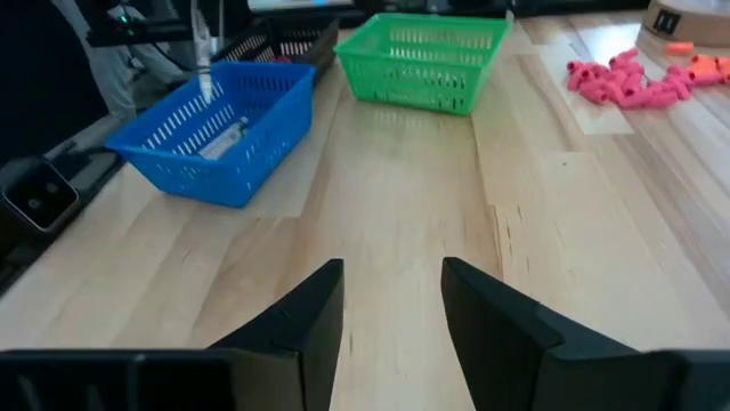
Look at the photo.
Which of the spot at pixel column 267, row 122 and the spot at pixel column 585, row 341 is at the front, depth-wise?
the spot at pixel column 585, row 341
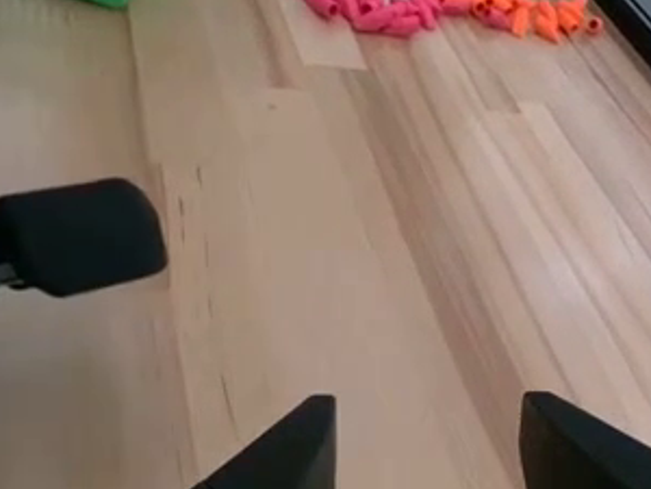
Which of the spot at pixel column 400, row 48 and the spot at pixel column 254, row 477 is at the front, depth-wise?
the spot at pixel column 254, row 477
